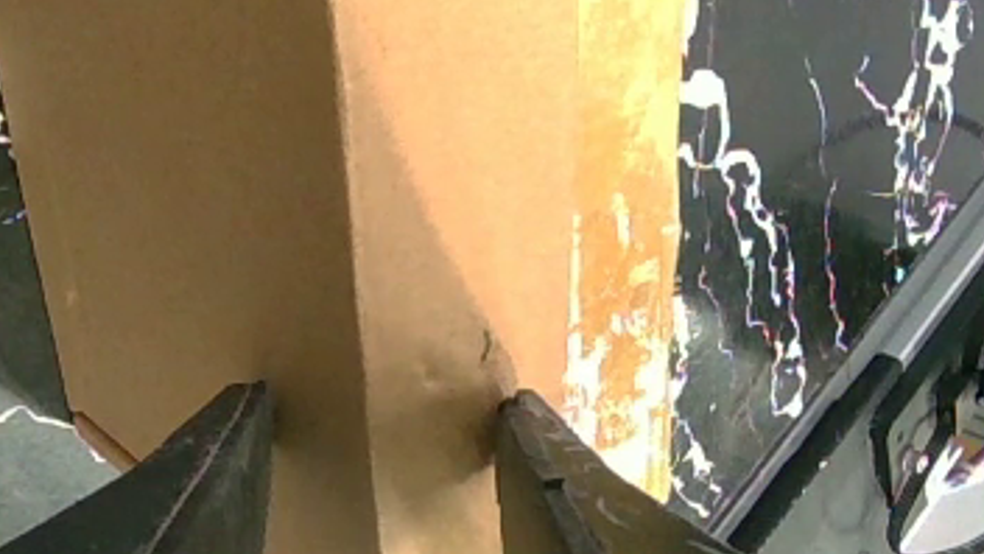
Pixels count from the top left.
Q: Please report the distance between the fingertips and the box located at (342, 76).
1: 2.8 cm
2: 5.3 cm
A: 2
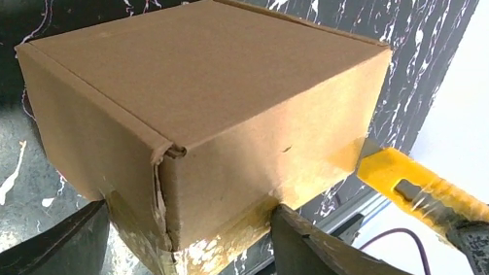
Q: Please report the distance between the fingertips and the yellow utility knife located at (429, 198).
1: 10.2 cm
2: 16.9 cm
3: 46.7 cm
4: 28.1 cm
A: 1
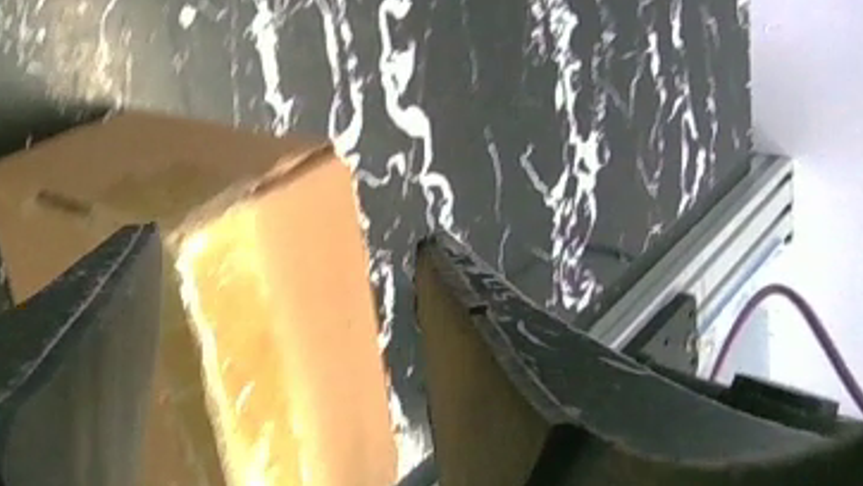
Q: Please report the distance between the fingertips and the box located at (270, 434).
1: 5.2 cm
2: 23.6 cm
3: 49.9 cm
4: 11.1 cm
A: 4
